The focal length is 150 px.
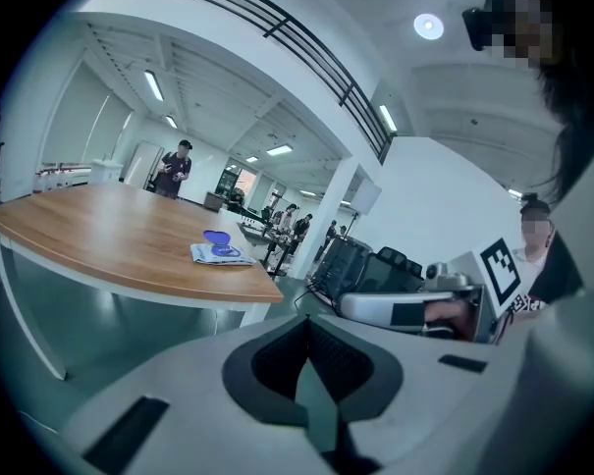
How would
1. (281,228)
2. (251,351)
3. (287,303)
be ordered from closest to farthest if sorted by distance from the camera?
(251,351) < (287,303) < (281,228)

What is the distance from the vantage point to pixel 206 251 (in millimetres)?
450

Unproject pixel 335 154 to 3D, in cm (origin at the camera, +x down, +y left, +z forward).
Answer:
(-184.8, -83.0, 297.9)

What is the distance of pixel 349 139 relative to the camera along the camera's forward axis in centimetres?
208.5

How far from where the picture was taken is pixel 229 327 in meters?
1.030

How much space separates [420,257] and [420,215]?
0.731 meters

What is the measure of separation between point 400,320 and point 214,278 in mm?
426

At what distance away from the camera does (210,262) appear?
0.425 metres

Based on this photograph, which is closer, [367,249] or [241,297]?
[241,297]

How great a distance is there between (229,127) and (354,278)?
15.692ft

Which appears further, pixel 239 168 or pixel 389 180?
pixel 239 168

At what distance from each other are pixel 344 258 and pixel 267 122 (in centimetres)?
309.9

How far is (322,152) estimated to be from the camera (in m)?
3.139

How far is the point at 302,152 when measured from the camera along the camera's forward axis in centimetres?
354.8

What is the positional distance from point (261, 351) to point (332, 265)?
2162mm

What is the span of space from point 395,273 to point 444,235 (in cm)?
139.2

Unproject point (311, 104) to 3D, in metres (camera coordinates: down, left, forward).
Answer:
(-1.745, -0.169, 1.558)

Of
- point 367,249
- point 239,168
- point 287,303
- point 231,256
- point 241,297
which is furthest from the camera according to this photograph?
point 239,168

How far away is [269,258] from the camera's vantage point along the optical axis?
2882mm

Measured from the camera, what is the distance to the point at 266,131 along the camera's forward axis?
3.128 metres

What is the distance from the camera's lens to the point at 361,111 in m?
2.148

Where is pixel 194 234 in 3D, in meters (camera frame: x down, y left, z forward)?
(-0.016, 0.449, 0.587)

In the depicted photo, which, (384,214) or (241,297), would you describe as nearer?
(241,297)
